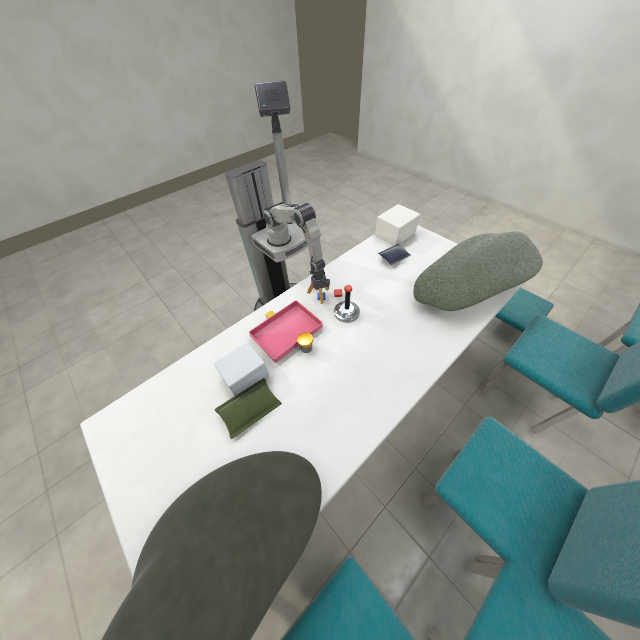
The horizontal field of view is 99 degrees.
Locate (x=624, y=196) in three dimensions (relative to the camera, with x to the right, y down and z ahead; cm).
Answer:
(301.9, -122.4, 269.1)

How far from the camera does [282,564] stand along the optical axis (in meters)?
0.87

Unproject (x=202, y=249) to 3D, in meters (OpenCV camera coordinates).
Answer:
(-1.387, -0.832, 3.204)

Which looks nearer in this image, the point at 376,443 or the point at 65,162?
the point at 376,443

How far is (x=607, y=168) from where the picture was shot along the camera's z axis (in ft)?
8.77

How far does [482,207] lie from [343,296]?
3006 mm

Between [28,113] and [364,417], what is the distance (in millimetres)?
4807

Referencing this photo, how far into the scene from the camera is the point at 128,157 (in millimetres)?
3860

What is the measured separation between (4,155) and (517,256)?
525.2cm

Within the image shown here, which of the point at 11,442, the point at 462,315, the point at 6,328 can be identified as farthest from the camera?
the point at 6,328

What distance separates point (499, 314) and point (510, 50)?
2748mm

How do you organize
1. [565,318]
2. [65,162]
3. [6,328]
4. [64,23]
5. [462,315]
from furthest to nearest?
1. [65,162]
2. [64,23]
3. [6,328]
4. [565,318]
5. [462,315]

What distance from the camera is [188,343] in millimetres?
2381

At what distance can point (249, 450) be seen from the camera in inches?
45.38

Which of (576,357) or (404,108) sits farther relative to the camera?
(404,108)

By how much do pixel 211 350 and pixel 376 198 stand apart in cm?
325.4

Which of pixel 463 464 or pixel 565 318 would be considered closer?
pixel 463 464

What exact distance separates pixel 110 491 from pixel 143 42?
191.37 inches

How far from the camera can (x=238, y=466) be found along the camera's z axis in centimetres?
104.9

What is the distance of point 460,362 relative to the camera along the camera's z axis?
7.111ft

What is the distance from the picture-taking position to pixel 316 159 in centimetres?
463.1

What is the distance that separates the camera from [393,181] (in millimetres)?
4050

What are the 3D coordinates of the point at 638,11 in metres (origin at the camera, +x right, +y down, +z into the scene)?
(2.467, -2.390, 2.102)
